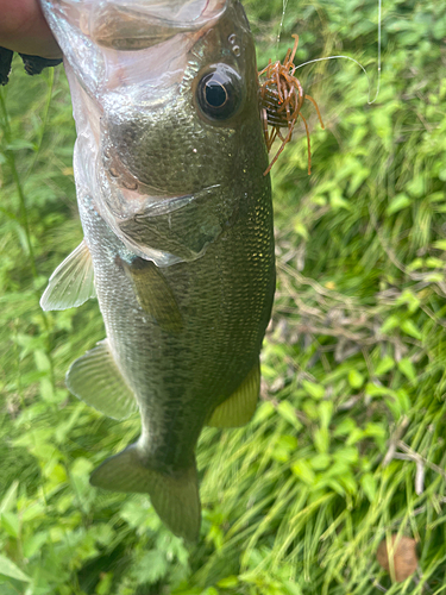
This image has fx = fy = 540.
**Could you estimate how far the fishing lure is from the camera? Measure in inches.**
7.5 in.

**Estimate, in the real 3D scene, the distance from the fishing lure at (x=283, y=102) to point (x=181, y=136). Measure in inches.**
1.6 in.

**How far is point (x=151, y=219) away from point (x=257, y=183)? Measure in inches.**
1.5 in.

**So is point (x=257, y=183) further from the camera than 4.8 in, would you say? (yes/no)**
Yes.

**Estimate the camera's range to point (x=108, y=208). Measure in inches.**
7.3 in.

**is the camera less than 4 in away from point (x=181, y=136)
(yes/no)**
No.

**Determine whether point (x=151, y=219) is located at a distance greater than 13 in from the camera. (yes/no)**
No.

